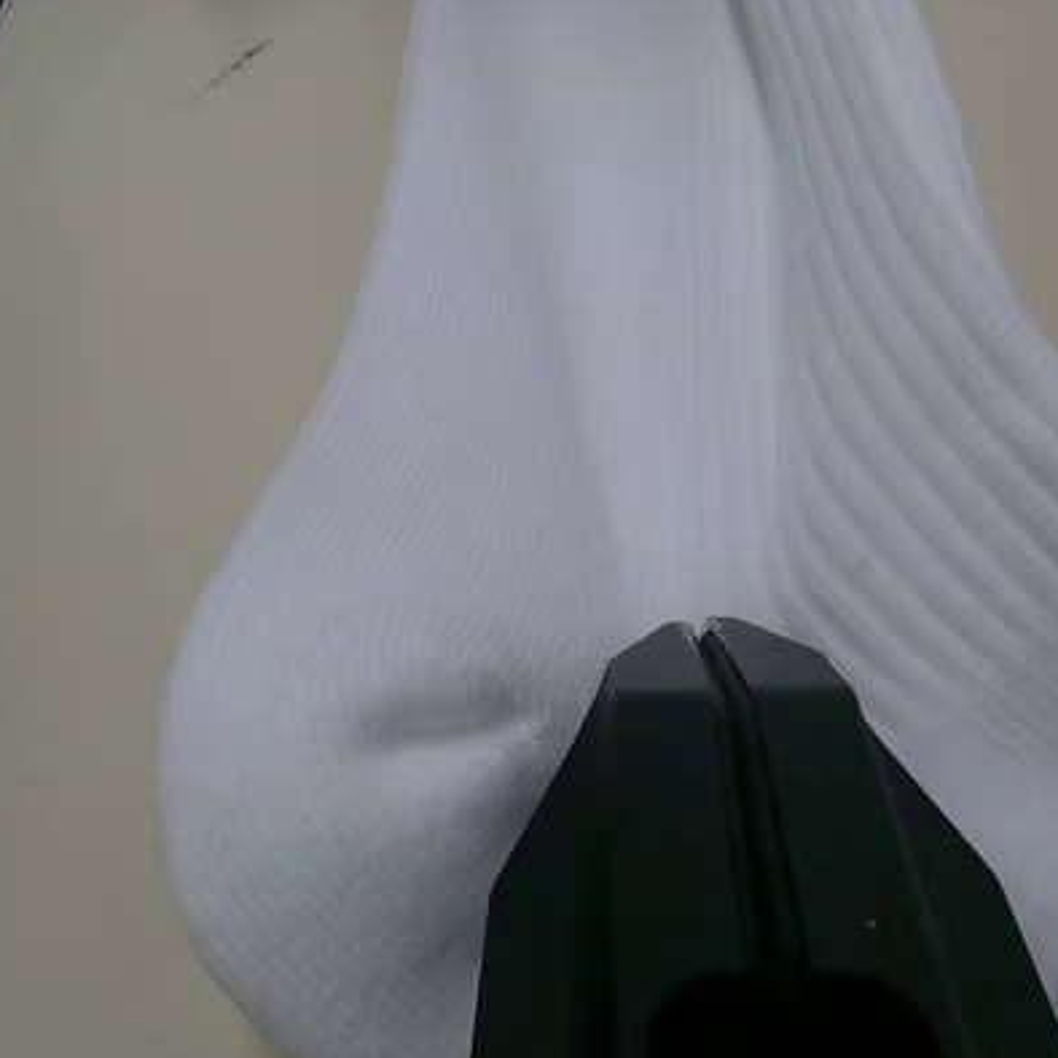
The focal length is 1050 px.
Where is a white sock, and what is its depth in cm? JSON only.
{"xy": [691, 355], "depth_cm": 11.9}
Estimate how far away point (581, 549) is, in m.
0.102
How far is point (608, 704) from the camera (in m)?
0.072
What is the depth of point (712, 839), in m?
0.064
